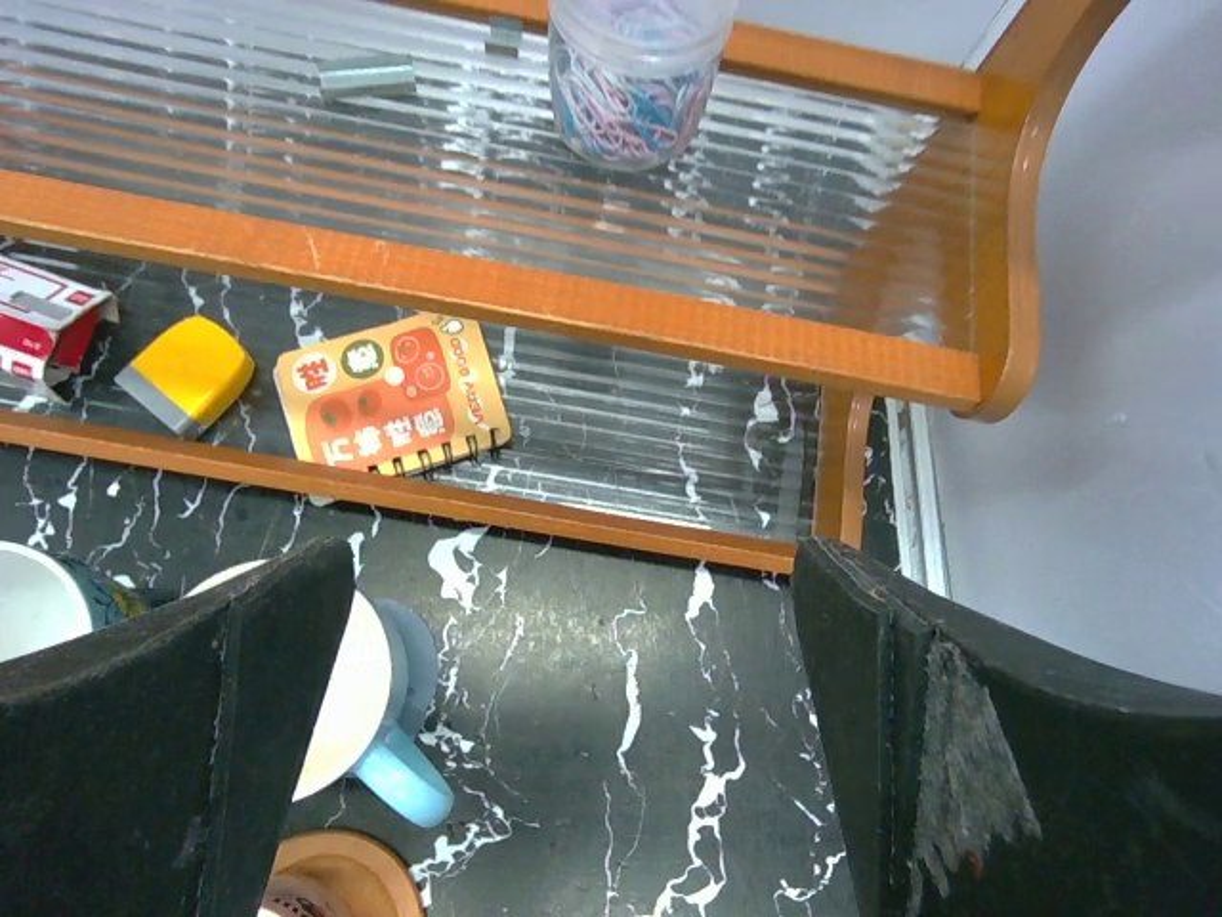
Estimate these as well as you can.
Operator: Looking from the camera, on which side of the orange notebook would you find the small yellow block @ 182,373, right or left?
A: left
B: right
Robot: A: left
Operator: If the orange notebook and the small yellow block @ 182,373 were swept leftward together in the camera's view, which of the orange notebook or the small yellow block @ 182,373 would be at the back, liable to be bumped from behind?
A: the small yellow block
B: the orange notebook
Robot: B: the orange notebook
